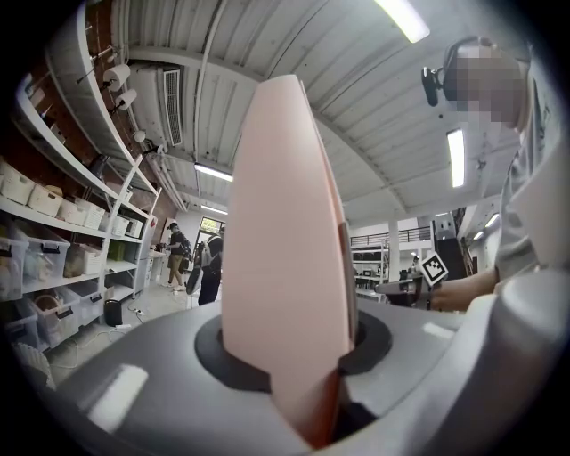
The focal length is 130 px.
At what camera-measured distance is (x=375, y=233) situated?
313.64 inches

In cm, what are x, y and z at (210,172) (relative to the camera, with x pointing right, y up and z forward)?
(-140.6, 96.9, 214.3)

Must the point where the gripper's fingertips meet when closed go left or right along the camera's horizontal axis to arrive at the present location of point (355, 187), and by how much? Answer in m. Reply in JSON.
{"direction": "right", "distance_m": 1.463}

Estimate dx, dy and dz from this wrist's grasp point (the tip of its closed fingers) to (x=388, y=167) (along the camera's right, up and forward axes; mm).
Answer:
(1738, 1060, 1797)

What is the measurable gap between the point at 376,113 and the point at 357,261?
3395mm

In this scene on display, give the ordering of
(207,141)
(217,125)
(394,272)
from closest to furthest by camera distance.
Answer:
(217,125), (207,141), (394,272)

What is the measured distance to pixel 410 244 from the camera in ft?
21.49

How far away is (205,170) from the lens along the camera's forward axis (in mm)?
2098

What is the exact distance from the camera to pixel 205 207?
4220 millimetres

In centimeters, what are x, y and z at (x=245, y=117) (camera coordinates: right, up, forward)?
(-58.4, 148.3, 149.0)

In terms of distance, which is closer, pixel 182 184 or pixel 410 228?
pixel 182 184

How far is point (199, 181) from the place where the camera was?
3136mm

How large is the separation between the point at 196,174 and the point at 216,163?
3.134 ft

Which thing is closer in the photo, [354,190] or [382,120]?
[382,120]

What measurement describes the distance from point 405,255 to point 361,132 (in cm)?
866.4

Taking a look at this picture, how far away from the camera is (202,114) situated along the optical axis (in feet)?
4.56

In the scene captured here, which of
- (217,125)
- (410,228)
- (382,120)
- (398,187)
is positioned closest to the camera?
(382,120)

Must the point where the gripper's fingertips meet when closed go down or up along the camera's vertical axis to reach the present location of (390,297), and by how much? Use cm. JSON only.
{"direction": "down", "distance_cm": 14.1}

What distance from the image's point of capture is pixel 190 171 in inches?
111.14

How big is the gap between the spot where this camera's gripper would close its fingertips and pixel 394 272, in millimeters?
4052

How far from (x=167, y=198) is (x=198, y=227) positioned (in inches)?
69.31

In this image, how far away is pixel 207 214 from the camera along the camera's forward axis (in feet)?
16.80

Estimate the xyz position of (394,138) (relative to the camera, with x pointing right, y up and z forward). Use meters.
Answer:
(1.462, 1.208, 1.370)

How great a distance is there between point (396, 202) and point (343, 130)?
214.1cm

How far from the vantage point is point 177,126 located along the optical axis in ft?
4.39

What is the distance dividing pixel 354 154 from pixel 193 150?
2858 millimetres

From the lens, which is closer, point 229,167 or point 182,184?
point 229,167
